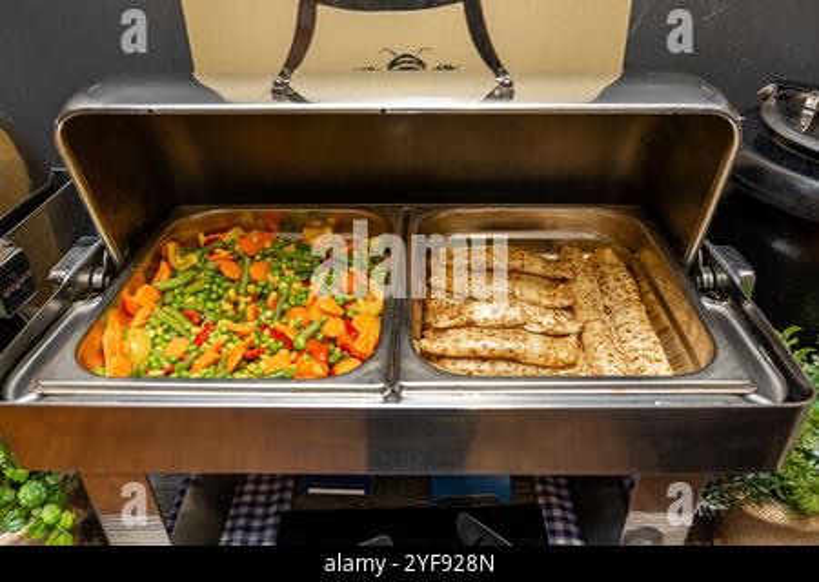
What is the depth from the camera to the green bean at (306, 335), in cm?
53.3
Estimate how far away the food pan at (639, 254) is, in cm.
53.9
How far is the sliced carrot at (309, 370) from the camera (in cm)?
49.5
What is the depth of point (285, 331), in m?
0.54
